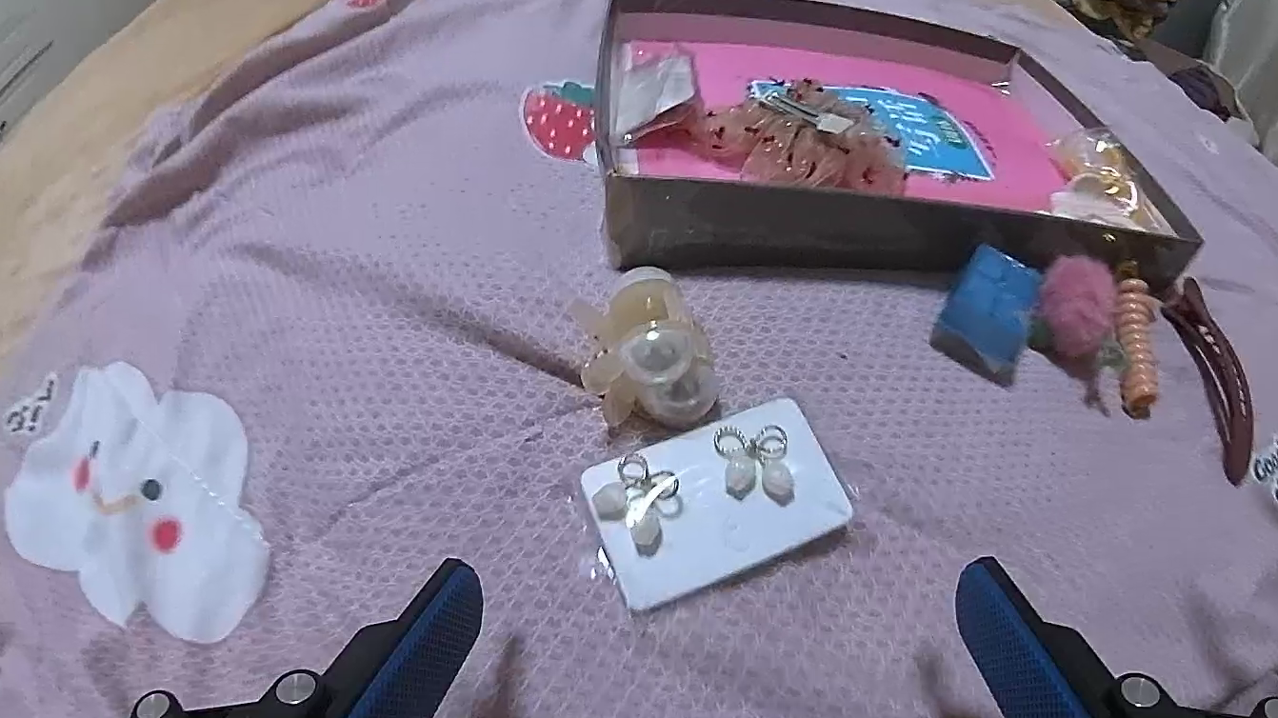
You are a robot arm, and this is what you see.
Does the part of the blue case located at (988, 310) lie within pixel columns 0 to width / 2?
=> no
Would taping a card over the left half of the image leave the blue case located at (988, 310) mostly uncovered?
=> yes
